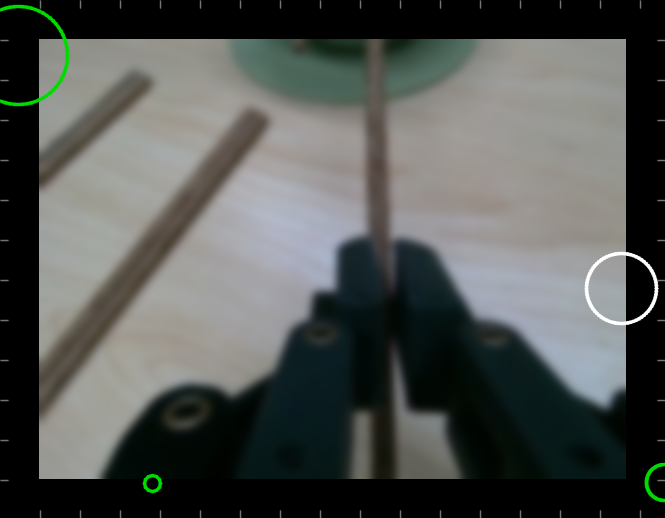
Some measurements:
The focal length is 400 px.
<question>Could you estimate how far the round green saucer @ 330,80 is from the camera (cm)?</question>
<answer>Roughly 22.5 cm</answer>
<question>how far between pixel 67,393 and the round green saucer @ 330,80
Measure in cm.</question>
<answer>Roughly 19.4 cm</answer>
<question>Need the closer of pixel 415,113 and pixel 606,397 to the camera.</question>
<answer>Pixel 606,397</answer>
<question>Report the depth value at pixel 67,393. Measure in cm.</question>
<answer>Roughly 15.4 cm</answer>
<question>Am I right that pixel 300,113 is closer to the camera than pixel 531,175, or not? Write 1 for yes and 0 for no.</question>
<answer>0</answer>
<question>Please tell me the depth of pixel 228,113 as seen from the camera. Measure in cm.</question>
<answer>Roughly 22.5 cm</answer>
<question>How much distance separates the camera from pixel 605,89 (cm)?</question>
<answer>Roughly 20.9 cm</answer>
